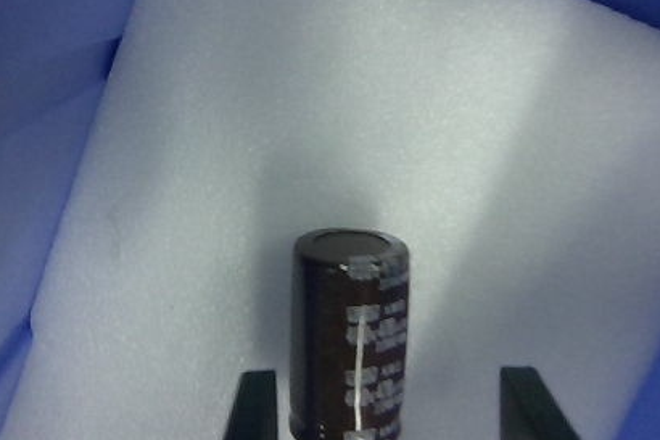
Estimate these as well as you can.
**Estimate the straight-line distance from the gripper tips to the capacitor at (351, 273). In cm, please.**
approx. 3.3 centimetres

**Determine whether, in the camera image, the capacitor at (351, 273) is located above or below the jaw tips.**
above

